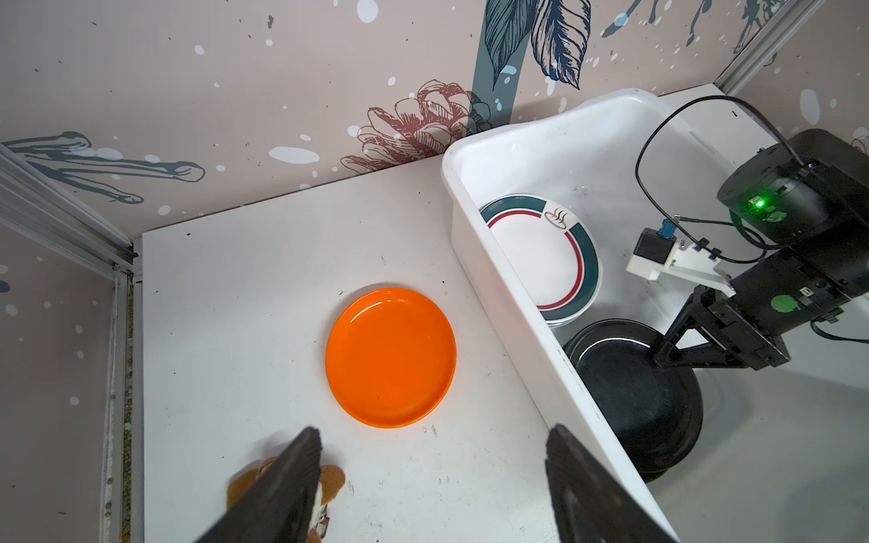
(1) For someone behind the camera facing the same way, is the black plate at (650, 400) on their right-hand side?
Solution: yes
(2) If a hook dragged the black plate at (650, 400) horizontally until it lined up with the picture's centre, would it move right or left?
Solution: left
